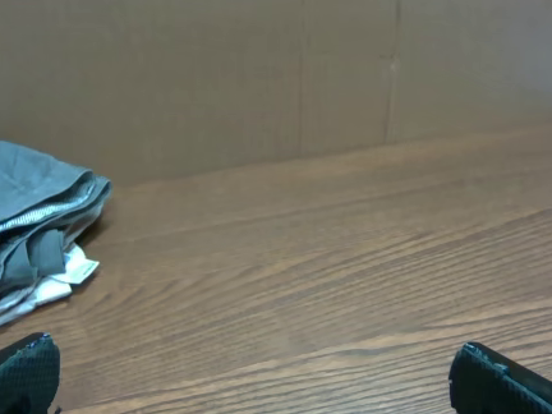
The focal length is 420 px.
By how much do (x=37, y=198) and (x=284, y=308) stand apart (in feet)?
0.839

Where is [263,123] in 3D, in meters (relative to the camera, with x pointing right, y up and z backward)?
(-0.018, 0.123, -0.609)

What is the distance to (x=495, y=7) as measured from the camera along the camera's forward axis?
62.6 centimetres

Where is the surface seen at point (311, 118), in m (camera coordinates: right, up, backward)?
(0.052, 0.133, -0.627)

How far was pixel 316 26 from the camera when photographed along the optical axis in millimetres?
562

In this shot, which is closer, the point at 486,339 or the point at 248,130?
the point at 486,339

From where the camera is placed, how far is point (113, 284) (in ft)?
1.297

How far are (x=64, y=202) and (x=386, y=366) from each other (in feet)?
1.095

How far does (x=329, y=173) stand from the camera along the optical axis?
60.0 centimetres

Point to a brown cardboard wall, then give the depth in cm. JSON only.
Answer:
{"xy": [230, 56], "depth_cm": 54.9}

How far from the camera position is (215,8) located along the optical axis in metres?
0.513

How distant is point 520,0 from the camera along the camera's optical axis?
0.632m

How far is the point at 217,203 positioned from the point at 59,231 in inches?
7.84

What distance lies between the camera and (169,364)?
308 millimetres

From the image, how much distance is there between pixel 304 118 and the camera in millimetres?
624

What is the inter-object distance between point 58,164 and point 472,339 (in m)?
0.427

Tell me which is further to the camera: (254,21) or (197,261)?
(254,21)

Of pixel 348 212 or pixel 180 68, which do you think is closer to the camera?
pixel 348 212
